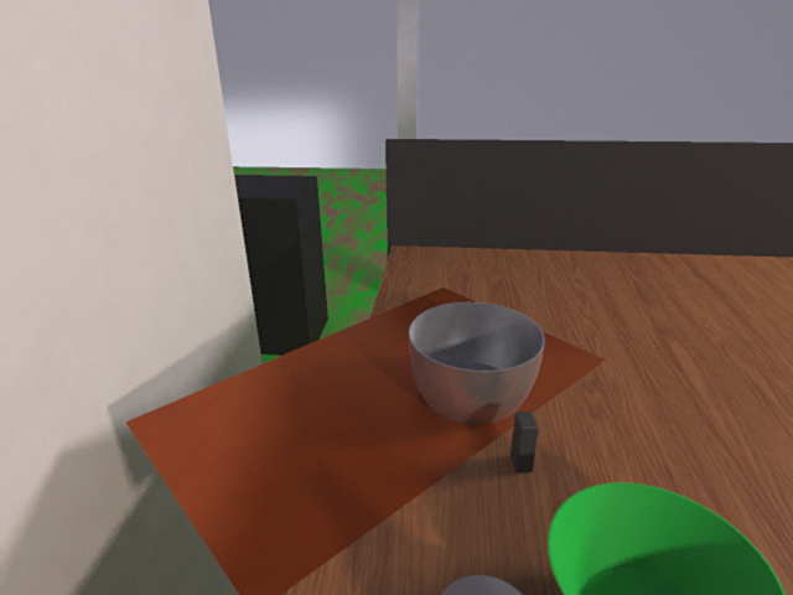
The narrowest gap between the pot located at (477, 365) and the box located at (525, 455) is 3.9 centimetres.
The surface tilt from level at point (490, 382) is 88°.
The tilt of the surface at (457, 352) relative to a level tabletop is 69°.
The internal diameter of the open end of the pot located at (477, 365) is 16.3 centimetres.
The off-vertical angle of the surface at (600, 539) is 27°.
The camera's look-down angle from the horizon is 27°.
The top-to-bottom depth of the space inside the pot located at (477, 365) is 8.7 centimetres.
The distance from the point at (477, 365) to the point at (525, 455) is 20.4 centimetres.
